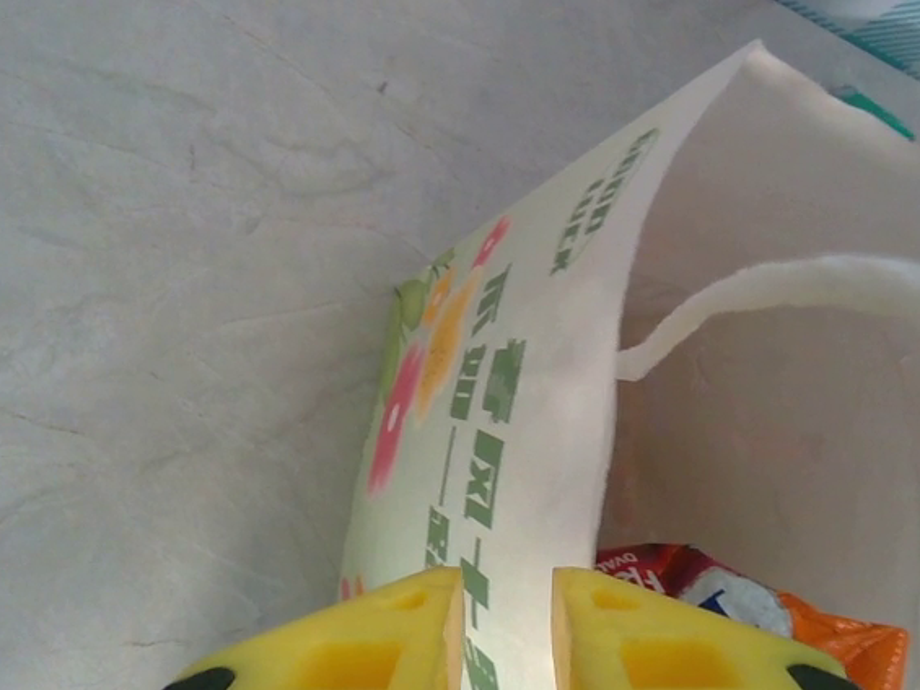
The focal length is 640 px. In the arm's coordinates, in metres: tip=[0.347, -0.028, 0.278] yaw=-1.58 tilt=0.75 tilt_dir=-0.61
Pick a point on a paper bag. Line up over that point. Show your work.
Paper bag: pixel (832, 438)
Going straight down, the gripper lands at: (265, 496)
Offset right in the picture ~ 0.172 m
Offset up in the picture ~ 0.025 m
Picture right, in the arm's axes = (cos(yaw), sin(yaw)) = (cos(-1.58), sin(-1.58)) = (-0.009, -1.000)
Picture up, in the arm's axes = (-sin(yaw), cos(yaw)) = (1.000, -0.009)
Move = offset right * picture right + offset up * picture up = 0.172 * (-0.009, -1.000) + 0.025 * (1.000, -0.009) = (0.023, -0.172) m
New position = tip + move = (0.347, -0.028) + (0.023, -0.172) = (0.370, -0.200) m
Distance to move = sqrt(0.023**2 + (-0.172)**2) = 0.174 m
Already lined up (within 0.02 m)? 0.174 >= 0.02, so no
